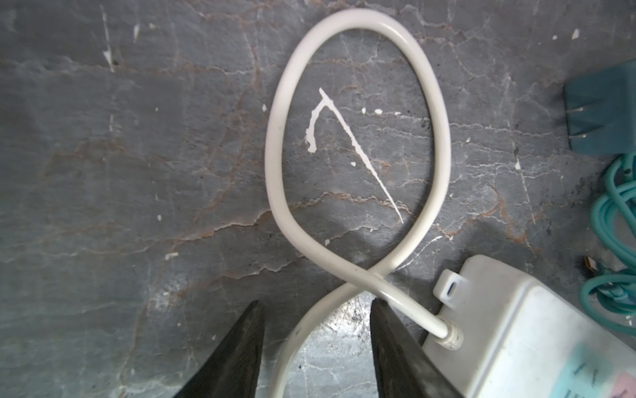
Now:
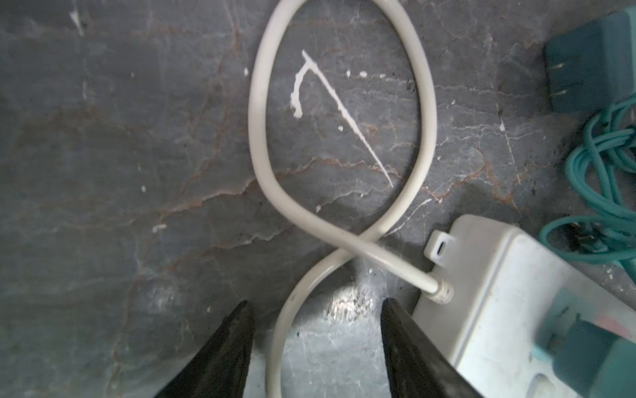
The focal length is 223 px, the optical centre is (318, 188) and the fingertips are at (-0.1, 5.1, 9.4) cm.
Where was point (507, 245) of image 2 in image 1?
[522, 296]
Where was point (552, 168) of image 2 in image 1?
[569, 208]
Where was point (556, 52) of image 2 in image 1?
[577, 94]
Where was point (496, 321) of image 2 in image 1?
[508, 376]
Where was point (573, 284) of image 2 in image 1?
[592, 339]
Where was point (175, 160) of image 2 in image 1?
[191, 191]
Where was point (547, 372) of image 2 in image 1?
out of view
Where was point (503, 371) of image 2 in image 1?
out of view
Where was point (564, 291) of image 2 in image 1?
[582, 346]
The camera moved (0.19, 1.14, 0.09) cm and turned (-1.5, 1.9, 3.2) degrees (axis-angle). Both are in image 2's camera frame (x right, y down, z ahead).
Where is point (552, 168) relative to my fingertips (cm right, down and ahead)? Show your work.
In image 1: (569, 208)
Lens distortion: small, but non-square pixels can throw off triangulation
Depth by eye ≈ 14.2 cm
Right of the camera = (x − centre x) × depth / focal length = (552 − 318) × 14.2 / 223 = 14.9 cm
Down from the camera = (y − centre y) × depth / focal length = (168 − 188) × 14.2 / 223 = -1.3 cm
Offset = (right, down, depth) − fingertips = (14.9, -1.3, 14.2) − (-0.1, 5.1, 9.4) = (15.0, -6.4, 4.8) cm
Would the fingertips close on that exact spot? no
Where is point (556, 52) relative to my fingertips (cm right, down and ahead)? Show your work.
In image 1: (577, 94)
Lens distortion: small, but non-square pixels can throw off triangulation
Depth by eye ≈ 12.4 cm
Right of the camera ≈ 13.4 cm
Down from the camera ≈ -7.1 cm
Offset = (right, down, depth) − fingertips = (13.4, -7.1, 12.4) − (-0.1, 5.1, 9.4) = (13.5, -12.2, 3.0) cm
Would the fingertips close on that exact spot? no
